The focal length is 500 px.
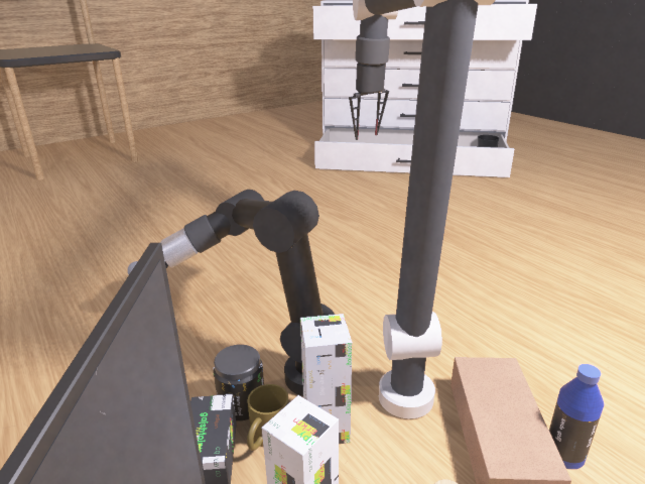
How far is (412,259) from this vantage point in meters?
0.740

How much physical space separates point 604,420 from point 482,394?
233mm

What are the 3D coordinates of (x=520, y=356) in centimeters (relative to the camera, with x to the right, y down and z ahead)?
(40.7, 23.5, 102.3)

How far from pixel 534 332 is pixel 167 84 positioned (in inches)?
91.63

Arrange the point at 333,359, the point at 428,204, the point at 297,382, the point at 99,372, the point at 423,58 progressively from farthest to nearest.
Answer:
the point at 297,382, the point at 333,359, the point at 428,204, the point at 423,58, the point at 99,372

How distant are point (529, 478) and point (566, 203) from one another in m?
1.263

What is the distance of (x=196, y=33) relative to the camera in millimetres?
2692

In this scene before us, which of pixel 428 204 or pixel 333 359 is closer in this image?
pixel 428 204

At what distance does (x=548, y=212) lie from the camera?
1.661 meters

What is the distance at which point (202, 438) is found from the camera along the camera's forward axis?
0.759 meters

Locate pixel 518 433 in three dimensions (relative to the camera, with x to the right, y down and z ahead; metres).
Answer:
(0.301, 0.293, 0.764)

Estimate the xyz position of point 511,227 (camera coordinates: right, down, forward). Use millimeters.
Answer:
(593, -46, 1562)

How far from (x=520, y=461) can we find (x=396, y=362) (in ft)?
0.783

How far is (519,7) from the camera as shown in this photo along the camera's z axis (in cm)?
169.3

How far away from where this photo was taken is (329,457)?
635 millimetres

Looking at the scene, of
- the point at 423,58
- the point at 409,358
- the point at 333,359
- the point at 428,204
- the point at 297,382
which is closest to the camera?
the point at 423,58

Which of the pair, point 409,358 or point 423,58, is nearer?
point 423,58

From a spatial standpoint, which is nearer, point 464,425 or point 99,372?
point 99,372

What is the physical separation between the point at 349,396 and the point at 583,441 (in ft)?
1.177

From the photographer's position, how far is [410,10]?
5.761ft

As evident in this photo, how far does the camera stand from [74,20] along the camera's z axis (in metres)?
2.351

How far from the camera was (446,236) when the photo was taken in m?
1.512

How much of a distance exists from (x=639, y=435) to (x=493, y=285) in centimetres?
48.3
